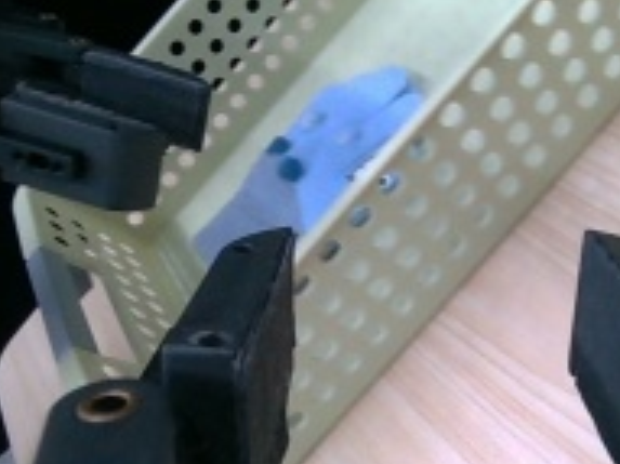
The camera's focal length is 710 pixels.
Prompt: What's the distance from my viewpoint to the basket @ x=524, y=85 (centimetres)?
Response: Approximately 23.8 centimeters.

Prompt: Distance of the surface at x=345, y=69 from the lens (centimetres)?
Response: Approximately 39.7 centimeters.

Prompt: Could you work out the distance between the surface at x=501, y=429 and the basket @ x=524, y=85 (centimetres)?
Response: Approximately 11.9 centimeters.

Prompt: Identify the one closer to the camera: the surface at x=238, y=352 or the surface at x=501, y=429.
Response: The surface at x=238, y=352.

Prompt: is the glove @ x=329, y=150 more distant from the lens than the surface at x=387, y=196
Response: Yes.

